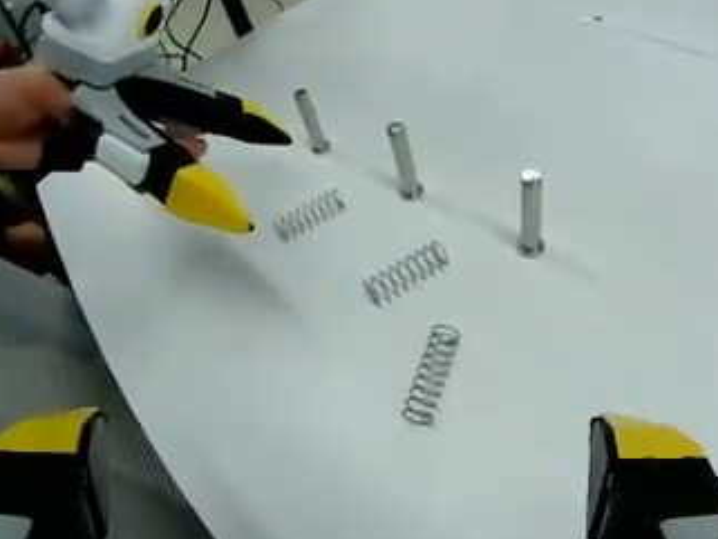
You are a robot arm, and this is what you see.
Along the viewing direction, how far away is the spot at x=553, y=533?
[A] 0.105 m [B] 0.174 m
B
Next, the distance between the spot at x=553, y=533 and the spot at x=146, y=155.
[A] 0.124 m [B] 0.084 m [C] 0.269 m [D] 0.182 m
C
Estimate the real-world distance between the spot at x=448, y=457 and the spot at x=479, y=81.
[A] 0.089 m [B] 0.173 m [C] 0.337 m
C
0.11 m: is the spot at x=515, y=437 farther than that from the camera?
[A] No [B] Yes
B
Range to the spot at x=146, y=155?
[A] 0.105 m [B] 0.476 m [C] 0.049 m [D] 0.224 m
D
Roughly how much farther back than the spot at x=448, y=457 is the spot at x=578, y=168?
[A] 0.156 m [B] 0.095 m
B
